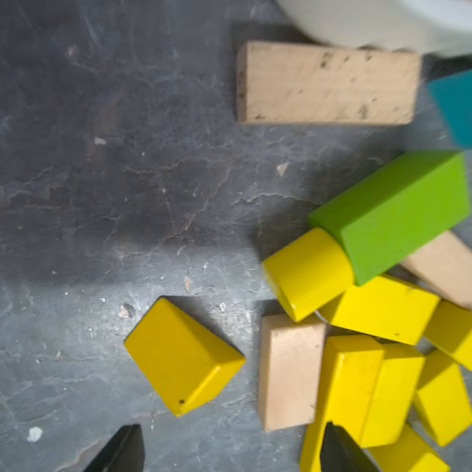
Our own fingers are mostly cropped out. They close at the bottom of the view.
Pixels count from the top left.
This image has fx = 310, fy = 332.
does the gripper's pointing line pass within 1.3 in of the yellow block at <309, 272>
No

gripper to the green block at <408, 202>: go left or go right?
Right

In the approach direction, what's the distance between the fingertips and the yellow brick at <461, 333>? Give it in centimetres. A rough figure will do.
Approx. 8 cm

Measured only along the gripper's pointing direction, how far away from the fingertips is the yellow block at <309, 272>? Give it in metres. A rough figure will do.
Approx. 0.05 m

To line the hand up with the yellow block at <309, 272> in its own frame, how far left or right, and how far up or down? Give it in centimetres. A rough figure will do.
Right: 3 cm, then up: 3 cm

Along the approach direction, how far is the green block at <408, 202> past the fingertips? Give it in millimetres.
Approx. 62 mm

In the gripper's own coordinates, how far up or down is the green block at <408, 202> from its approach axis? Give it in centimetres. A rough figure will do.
Up: 5 cm

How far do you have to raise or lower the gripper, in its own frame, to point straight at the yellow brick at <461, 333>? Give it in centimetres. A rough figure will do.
Down: 2 cm

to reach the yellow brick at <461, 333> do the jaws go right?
Yes

